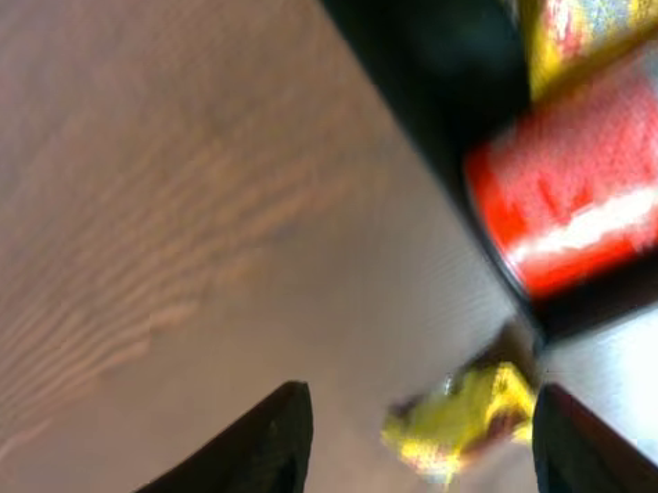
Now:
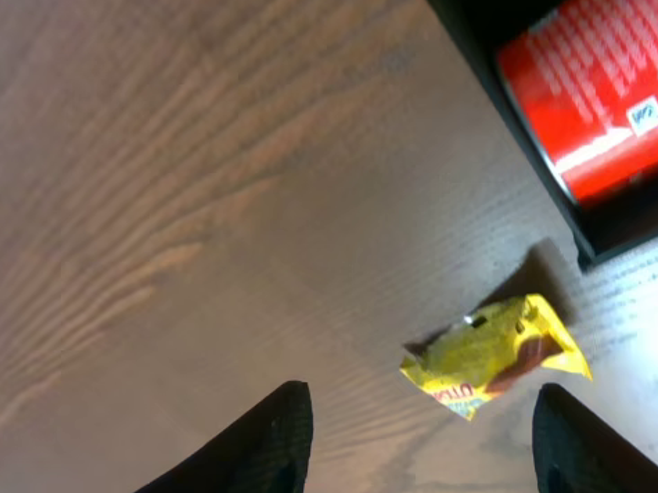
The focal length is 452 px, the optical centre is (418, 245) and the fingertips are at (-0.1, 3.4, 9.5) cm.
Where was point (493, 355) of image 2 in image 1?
[467, 422]
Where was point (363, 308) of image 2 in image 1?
[350, 371]
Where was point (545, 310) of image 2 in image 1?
[514, 384]
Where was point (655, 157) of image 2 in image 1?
[597, 261]
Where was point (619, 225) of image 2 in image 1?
[566, 318]
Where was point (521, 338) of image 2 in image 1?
[492, 407]
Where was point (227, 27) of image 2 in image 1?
[236, 115]
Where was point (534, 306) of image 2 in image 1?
[503, 379]
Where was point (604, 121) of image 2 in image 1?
[549, 230]
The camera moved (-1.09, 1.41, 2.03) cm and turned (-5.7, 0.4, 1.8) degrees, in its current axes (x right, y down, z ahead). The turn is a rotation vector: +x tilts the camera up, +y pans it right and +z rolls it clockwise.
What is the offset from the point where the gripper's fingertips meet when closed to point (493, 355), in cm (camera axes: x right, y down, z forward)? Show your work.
Same point in image 1: (467, 422)
Lens distortion: small
With the camera's turn undone = (467, 422) rotated by (5.7, -0.4, -1.8) degrees = (467, 370)
Disparity in x = 467 - 493 = -26 px
Pixels from centre = 467 - 418 = 49 px
Depth = (focal length · move right - pixels from centre · move ahead) / disparity = (452 · (-1.09) - 49 · 2.03) / (-26) = (-492.68 - 99.47) / (-26) = -592.15 / (-26) = 22.8 cm
Right of the camera = (x - centre x) · depth / focal length = (493 - 418) · 22.8 / 452 = 3.8 cm
Down from the camera = (y - centre y) · depth / focal length = (355 - 245) · 22.8 / 452 = 5.5 cm
From the fingertips = (right, down, depth) - fingertips = (3.8, 5.5, 22.8) - (-0.1, 3.4, 9.5) = (3.9, 2.1, 13.3) cm
Would the fingertips close on that exact spot? no
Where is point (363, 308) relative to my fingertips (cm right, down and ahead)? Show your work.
Same point in image 1: (350, 371)
Lens distortion: small, but the shift is too small to rely on once the turn is undone
Estimated depth ≈ 26.9 cm
Right of the camera = (x - centre x) · depth / focal length = (363 - 418) · 26.9 / 452 = -3.3 cm
Down from the camera = (y - centre y) · depth / focal length = (308 - 245) · 26.9 / 452 = 3.7 cm
From the fingertips = (right, down, depth) - fingertips = (-3.3, 3.7, 26.9) - (-0.1, 3.4, 9.5) = (-3.2, 0.3, 17.4) cm
Would the fingertips close on that exact spot? no
